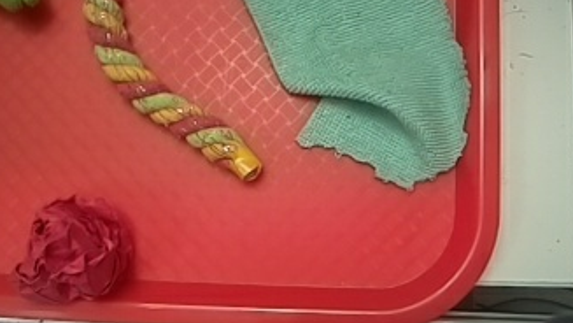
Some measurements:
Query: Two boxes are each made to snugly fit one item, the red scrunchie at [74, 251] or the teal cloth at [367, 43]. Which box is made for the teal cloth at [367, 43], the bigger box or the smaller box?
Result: the bigger box
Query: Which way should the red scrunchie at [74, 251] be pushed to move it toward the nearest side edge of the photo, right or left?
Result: left
